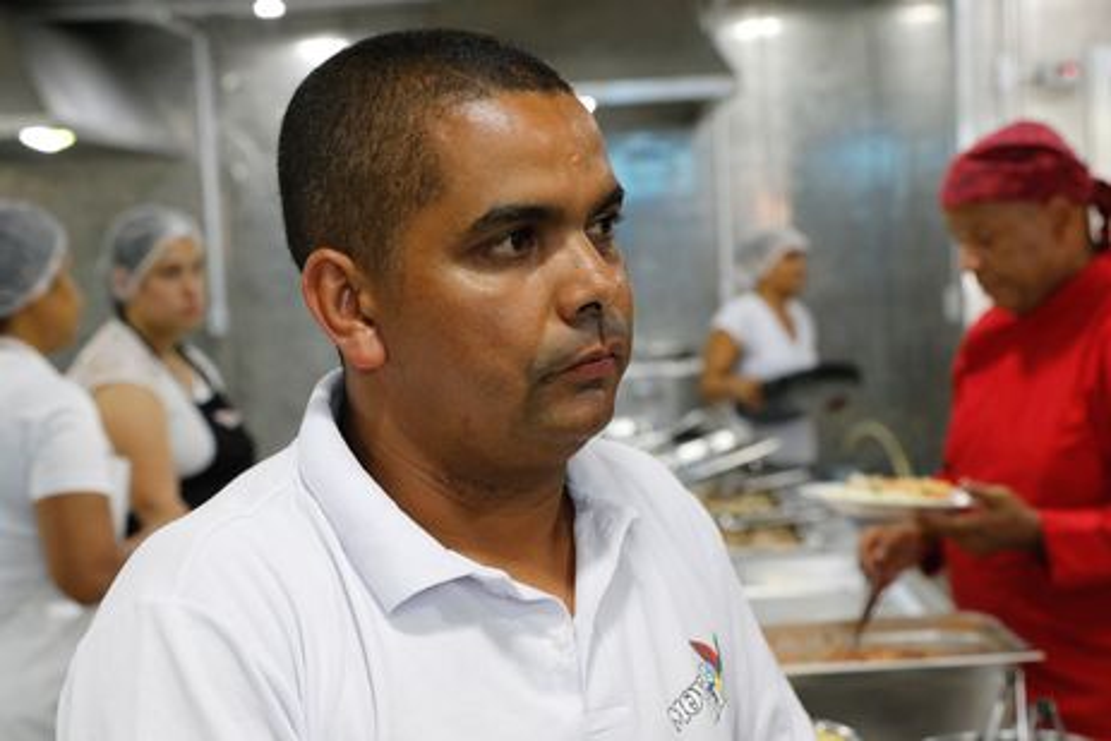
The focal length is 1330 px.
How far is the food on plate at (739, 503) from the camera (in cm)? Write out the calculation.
Edges: (705, 506), (776, 499)
Actual size ≈ 15.6 cm
Size in pixels = sqrt((776 - 705)^2 + (506 - 499)^2) = 71 px
Distance = focal length * actual size / size in pixels = 1330 * 15.6 / 71 = 292.2 cm
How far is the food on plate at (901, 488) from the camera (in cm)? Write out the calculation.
Edges: (844, 482), (958, 490)
Actual size ≈ 18.0 cm
Size in pixels = sqrt((958 - 844)^2 + (490 - 482)^2) = 114 px
Distance = focal length * actual size / size in pixels = 1330 * 18.0 / 114 = 210.0 cm
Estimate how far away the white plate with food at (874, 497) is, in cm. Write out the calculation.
Edges: (800, 492), (971, 499)
Actual size ≈ 26.5 cm
Size in pixels = sqrt((971 - 800)^2 + (499 - 492)^2) = 171 px
Distance = focal length * actual size / size in pixels = 1330 * 26.5 / 171 = 206.1 cm
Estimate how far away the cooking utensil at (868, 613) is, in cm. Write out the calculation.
Edges: (883, 578), (852, 645)
Actual size ≈ 10.1 cm
Size in pixels = sqrt((883 - 852)^2 + (645 - 578)^2) = 74 px
Distance = focal length * actual size / size in pixels = 1330 * 10.1 / 74 = 181.5 cm
